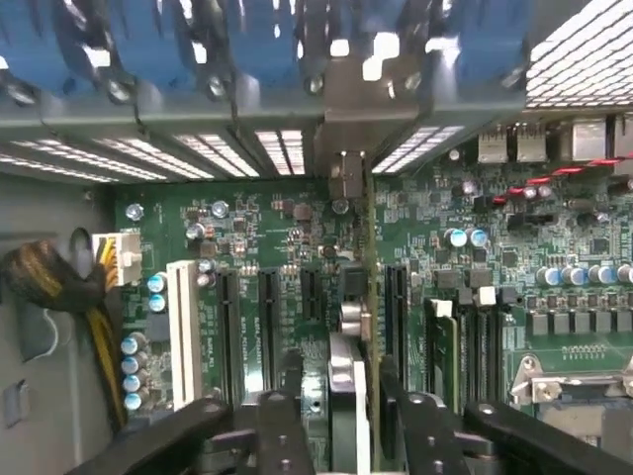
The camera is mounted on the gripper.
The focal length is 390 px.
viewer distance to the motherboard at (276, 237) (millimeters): 190
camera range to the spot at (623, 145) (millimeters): 162
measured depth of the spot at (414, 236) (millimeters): 191
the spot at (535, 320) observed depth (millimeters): 187
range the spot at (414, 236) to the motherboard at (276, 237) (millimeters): 68
